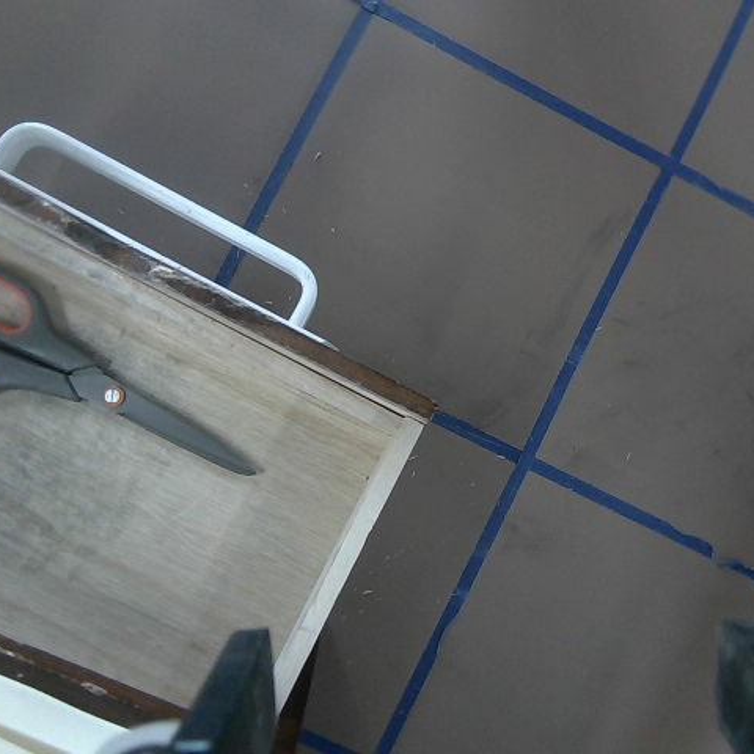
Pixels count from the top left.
| distance, fingertips to the scissors near column 0, row 346 | 31.9 centimetres. |
| the handle near column 25, row 137 distance along gripper axis | 19.9 centimetres. |
| wrist frame vert delta from the gripper axis to the handle near column 25, row 137 | 15.2 centimetres up. |
| the handle near column 25, row 137 L-R distance from jaws | 20.8 centimetres to the left. |
